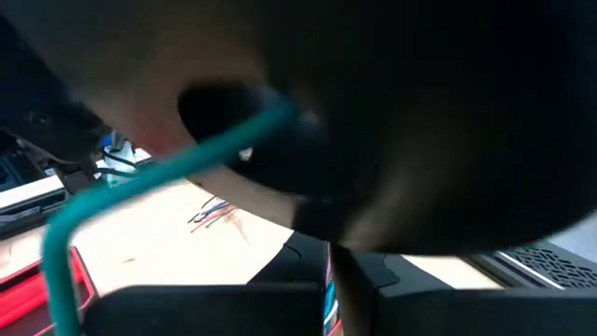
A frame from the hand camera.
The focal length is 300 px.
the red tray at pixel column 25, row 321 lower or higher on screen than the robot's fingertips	lower
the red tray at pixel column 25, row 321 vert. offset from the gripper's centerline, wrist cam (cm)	20.9 down
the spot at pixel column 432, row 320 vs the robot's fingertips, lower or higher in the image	lower
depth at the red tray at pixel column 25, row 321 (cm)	32.1
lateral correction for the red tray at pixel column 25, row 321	left
